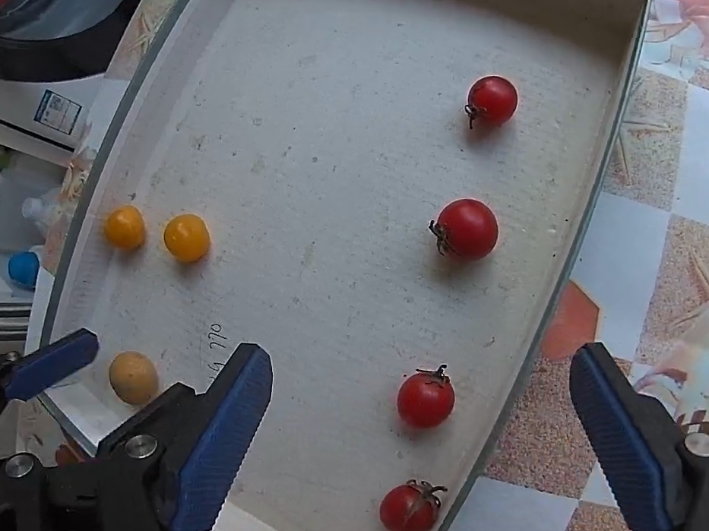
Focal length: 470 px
**What depth does the camera see the red tomato at, in centimetres?**
16.3 centimetres

**Tell me if the red tomato would slide into a 1 centimetre opening without touching the sides. (Y/N)**
N

